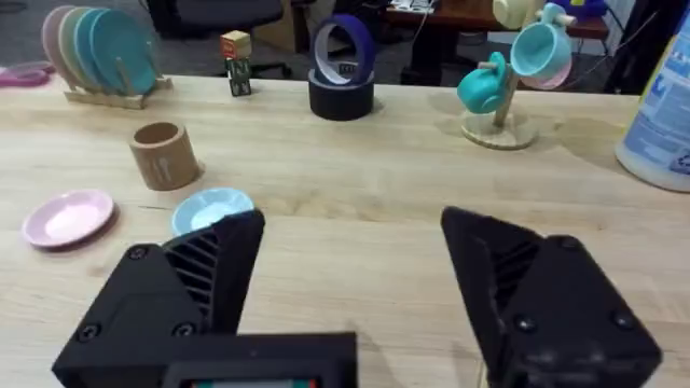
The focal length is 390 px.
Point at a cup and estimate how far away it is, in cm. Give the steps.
Position in the image: (164, 154)
Edge pixels: (153, 123), (176, 188)
Size in pixels = sqrt((176 - 153)^2 + (188 - 123)^2) = 69 px
True size ≈ 7.7 cm
Distance = focal length * true size / size in pixels = 390 * 7.7 / 69 = 43.5 cm
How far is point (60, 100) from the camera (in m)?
0.596
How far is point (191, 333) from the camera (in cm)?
10.8
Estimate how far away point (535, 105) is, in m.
0.591
